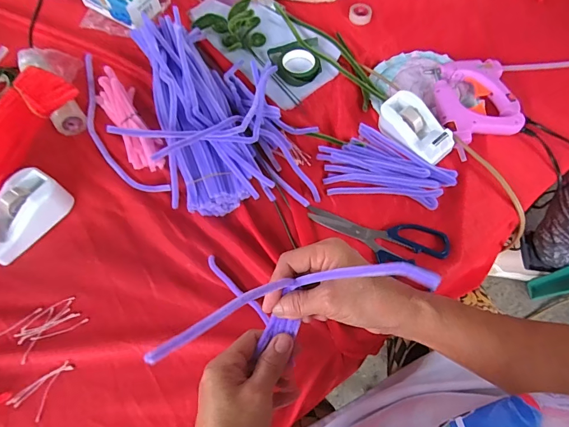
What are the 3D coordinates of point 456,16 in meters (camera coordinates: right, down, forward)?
(0.300, -0.342, 0.633)

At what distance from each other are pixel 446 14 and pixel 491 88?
0.187m

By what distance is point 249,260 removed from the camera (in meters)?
0.439

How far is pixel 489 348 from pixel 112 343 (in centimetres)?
36.2

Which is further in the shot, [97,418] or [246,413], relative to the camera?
[97,418]

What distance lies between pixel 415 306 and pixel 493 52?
21.75 inches

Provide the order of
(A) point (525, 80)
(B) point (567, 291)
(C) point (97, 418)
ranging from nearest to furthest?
1. (C) point (97, 418)
2. (A) point (525, 80)
3. (B) point (567, 291)

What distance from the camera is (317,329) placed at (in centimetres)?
39.3

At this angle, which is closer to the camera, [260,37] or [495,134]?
[495,134]

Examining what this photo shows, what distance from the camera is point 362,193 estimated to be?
0.477 metres

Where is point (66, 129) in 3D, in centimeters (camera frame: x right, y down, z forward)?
(-28.2, -10.9, 50.8)

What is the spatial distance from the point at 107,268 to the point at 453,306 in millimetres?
372

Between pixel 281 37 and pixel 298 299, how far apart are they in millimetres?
456

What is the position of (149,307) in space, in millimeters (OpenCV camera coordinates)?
(-147, 103, 423)

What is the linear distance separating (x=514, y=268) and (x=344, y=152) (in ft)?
2.299

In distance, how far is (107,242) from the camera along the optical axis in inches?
18.00

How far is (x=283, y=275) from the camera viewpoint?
313 millimetres

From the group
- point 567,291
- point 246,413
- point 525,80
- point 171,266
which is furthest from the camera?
point 567,291

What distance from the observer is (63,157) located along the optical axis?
1.651 ft

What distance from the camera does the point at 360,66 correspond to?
22.20 inches

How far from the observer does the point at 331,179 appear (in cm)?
48.7

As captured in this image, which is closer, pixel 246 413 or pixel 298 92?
pixel 246 413

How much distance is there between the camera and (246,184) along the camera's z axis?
0.451 m
